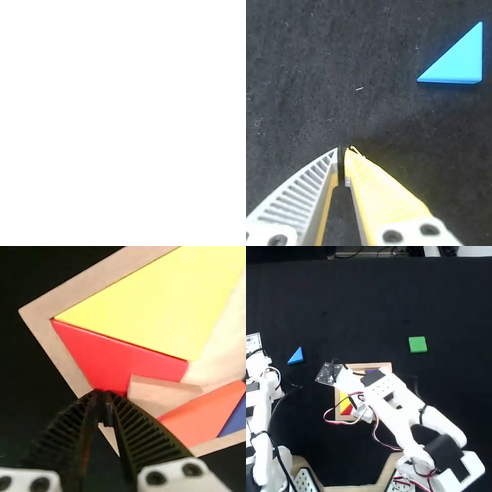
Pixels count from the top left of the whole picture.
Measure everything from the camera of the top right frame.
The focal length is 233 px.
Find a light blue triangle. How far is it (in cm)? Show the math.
Location: (457, 59)
Edges: (447, 49), (477, 82)
Size in the image = √((477 − 447)² + (82 − 49)²) = 45 px
Physical size ≈ 2.4 cm
Distance from the camera = focal length × physical size ÷ size in the image = 233 × 2.4 ÷ 45 = 12.4 cm
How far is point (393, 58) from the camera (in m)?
0.135
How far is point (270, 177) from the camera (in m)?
0.135
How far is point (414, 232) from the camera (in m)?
0.070
